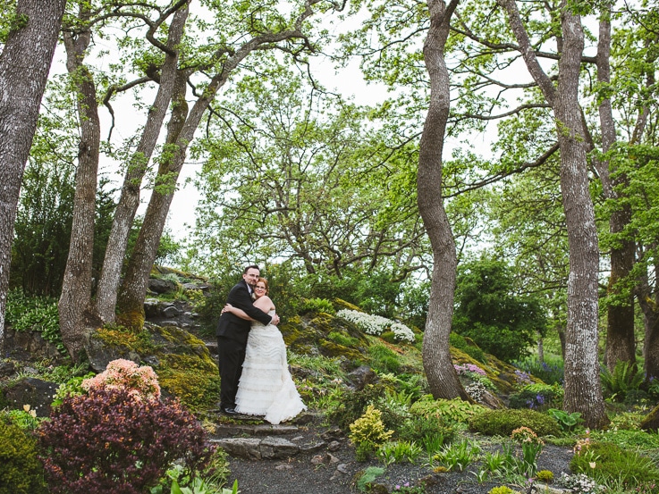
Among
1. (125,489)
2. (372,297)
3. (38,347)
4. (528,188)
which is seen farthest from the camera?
(528,188)

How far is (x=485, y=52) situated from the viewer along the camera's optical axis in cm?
1271

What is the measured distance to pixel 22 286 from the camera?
10.1 m

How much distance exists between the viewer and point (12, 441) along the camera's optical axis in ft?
12.8

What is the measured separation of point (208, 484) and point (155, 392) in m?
1.21

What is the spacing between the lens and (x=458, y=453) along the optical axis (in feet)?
17.7

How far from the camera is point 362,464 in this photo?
5705 mm

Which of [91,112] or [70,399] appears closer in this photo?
[70,399]

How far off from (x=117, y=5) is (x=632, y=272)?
41.0ft

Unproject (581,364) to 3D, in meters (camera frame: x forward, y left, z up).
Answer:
(8.17, -3.85, -1.80)

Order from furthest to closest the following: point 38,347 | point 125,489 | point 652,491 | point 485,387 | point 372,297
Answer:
1. point 372,297
2. point 485,387
3. point 38,347
4. point 652,491
5. point 125,489

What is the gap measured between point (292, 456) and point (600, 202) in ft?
38.9

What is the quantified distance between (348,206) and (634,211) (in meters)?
10.0

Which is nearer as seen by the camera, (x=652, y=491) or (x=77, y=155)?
(x=652, y=491)

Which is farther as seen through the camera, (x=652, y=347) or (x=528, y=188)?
(x=528, y=188)

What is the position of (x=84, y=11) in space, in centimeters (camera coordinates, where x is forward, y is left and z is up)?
(1062, 488, 470)

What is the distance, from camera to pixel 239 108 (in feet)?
65.2

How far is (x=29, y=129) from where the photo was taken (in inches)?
227

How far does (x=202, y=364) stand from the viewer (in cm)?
940

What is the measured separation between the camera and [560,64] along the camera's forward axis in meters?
9.78

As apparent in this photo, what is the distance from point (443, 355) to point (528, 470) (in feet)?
11.8

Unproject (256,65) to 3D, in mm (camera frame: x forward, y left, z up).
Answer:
(13453, 1846, 4571)

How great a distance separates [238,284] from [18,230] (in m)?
5.01
